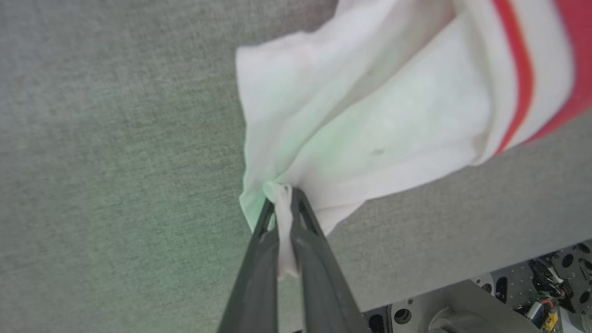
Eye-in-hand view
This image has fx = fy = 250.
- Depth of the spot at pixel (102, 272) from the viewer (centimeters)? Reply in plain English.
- The depth is 12 centimetres.
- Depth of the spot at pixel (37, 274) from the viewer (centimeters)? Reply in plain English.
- The depth is 12 centimetres.
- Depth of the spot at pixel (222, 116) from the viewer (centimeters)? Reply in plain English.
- The depth is 11 centimetres.
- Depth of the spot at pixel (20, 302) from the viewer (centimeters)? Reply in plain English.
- The depth is 12 centimetres.
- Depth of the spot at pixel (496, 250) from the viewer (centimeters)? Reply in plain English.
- The depth is 15 centimetres.
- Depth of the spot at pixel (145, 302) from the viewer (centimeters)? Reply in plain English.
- The depth is 13 centimetres.
